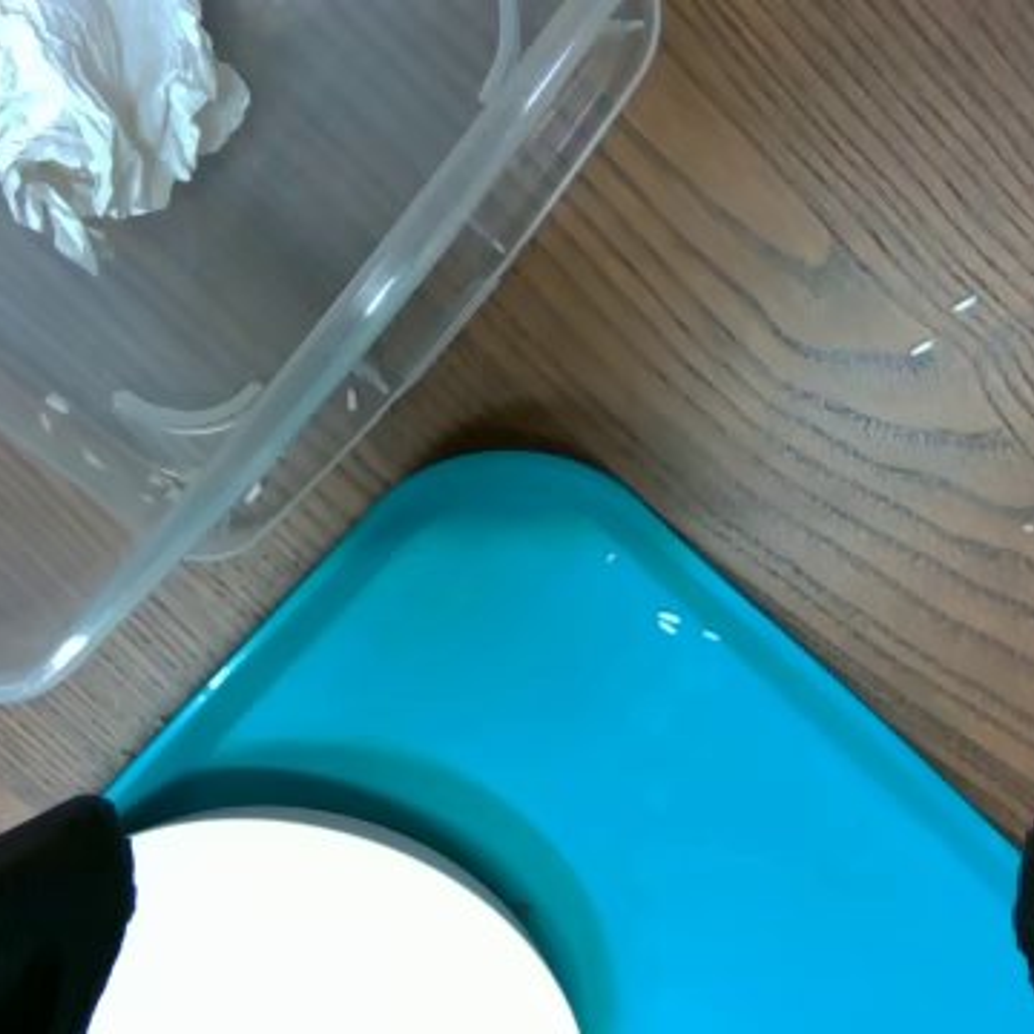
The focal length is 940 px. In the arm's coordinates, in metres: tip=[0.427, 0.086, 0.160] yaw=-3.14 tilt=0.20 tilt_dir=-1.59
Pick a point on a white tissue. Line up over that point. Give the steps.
White tissue: pixel (78, 99)
Going straight down, the gripper lands at: (575, 495)
Error right in the image ≈ -0.102 m
Error up in the image ≈ 0.091 m
Image right, in the arm's axes = (cos(yaw), sin(yaw)) = (cos(-3.14), sin(-3.14)) = (-1.000, -0.002)
Image up, in the arm's axes = (-sin(yaw), cos(yaw)) = (0.002, -1.000)
Move = error right · image right + error up · image up = -0.102 · (-1.000, -0.002) + 0.091 · (0.002, -1.000) = (0.102, -0.091) m
Target = tip + move = (0.427, 0.086) + (0.102, -0.091) = (0.529, -0.005) m
Length of the move = √(0.102² + (-0.091)²) = 0.137 m
Lined up before the move (within 0.02 m)? 0.137 ≥ 0.02, so no
